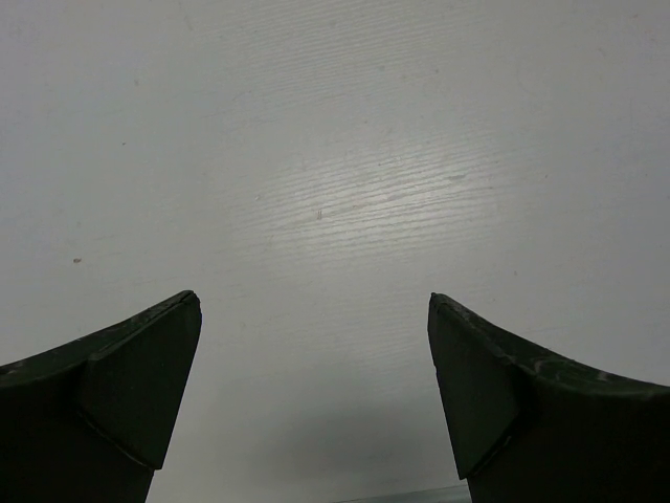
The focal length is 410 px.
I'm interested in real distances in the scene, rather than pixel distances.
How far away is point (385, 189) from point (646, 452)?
0.261 metres

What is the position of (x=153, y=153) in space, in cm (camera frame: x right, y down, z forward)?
(-14.0, -8.2, 32.9)

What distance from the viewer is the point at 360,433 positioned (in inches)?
11.34

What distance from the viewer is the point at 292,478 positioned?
29.1cm

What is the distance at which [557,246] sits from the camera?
0.926 feet

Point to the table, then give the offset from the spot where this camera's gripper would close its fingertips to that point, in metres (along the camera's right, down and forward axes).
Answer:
(335,157), offset (0.012, -0.090, 0.159)

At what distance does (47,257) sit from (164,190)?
0.114m

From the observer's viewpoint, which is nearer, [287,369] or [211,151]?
[287,369]

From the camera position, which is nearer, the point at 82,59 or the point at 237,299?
the point at 237,299

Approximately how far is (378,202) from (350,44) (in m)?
0.126

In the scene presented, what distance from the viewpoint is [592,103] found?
288mm

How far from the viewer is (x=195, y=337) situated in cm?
14.5

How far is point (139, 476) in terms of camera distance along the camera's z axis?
0.338 ft

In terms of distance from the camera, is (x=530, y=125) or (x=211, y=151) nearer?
(x=530, y=125)

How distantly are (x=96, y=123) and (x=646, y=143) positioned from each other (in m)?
0.417

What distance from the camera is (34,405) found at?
2.61 inches

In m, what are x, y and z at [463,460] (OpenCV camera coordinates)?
(0.037, 0.056, 0.111)

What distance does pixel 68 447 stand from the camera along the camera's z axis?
0.075m
